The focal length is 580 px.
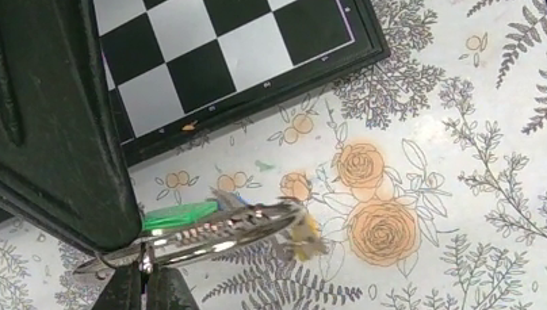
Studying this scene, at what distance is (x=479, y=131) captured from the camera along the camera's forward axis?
35.2cm

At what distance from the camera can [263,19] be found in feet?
1.16

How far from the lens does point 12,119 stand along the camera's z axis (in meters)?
0.12

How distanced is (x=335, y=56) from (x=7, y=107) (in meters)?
0.25

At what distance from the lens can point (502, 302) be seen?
1.134 feet

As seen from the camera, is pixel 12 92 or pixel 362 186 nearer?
pixel 12 92

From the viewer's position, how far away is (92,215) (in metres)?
0.13

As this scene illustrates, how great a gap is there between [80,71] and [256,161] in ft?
0.80

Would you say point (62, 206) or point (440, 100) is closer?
point (62, 206)

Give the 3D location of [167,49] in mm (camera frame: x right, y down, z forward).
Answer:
(-67, -66, 365)

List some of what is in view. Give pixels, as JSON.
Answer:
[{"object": "keyring", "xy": [221, 237]}]

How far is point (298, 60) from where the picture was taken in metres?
0.35

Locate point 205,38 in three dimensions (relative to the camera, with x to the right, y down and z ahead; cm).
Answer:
(-4.3, -7.0, 36.0)

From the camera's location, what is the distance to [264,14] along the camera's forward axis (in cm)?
35.5

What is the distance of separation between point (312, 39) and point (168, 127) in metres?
0.10

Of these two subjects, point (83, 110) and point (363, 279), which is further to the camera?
point (363, 279)

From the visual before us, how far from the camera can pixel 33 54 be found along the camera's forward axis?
128mm

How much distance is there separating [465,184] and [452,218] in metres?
0.02
